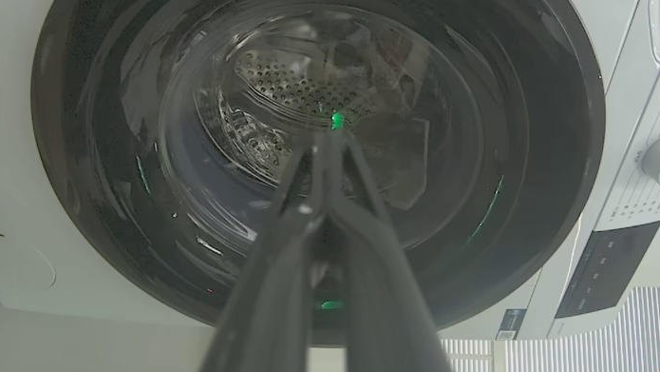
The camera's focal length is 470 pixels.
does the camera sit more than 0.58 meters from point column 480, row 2 no
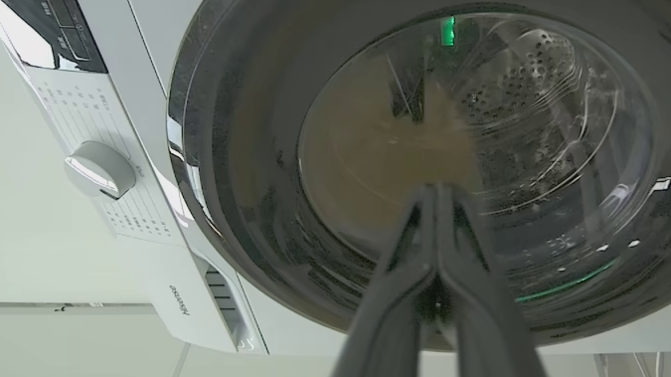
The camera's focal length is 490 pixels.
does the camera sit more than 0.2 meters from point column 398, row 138 yes
